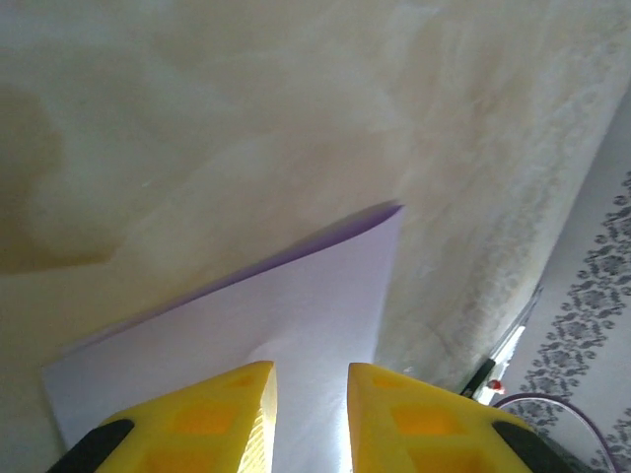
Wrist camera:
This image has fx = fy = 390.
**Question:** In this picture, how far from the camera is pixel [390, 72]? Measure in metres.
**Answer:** About 0.092 m.

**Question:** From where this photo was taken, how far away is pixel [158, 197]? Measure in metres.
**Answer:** About 0.060 m.

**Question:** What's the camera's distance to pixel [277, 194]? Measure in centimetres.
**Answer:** About 8.0 cm.

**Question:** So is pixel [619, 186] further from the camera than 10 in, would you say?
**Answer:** Yes.

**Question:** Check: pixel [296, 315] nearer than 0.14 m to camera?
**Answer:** Yes.

